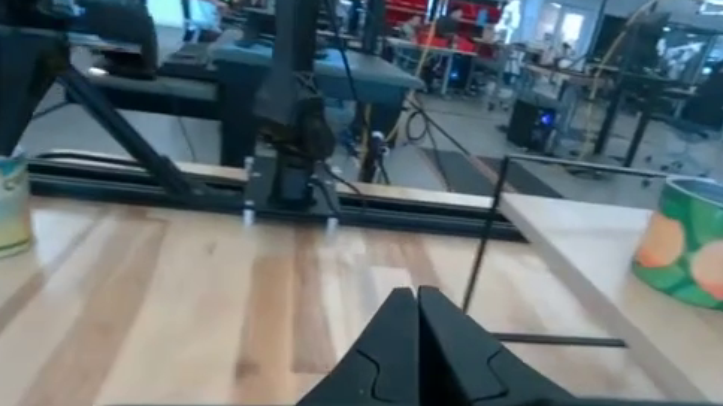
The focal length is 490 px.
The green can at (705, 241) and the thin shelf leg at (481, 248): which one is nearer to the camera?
The green can

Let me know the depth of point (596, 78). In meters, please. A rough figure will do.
4.27 m

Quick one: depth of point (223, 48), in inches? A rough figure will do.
42 in

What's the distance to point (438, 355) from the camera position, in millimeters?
73 mm

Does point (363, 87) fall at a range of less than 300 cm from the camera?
Yes

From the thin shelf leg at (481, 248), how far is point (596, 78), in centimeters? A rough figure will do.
446 cm

